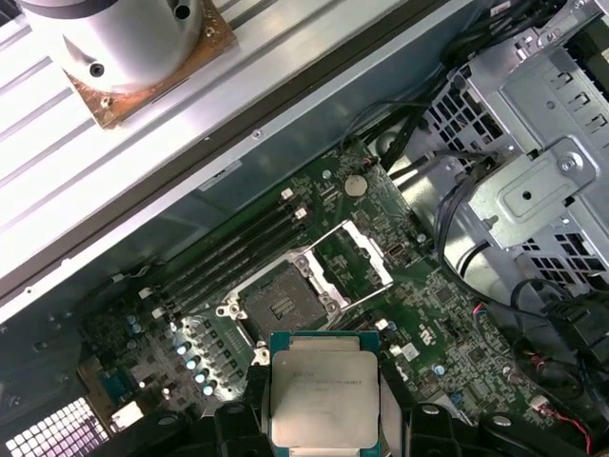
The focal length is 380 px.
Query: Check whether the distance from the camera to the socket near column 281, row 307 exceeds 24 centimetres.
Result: yes
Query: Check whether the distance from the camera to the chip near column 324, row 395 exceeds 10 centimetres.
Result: yes
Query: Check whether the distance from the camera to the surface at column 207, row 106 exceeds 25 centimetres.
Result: yes
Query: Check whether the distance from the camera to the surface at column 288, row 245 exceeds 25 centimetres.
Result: yes
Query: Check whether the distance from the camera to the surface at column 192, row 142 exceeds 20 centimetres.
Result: yes
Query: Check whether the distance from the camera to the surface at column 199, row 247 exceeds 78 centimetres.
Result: no
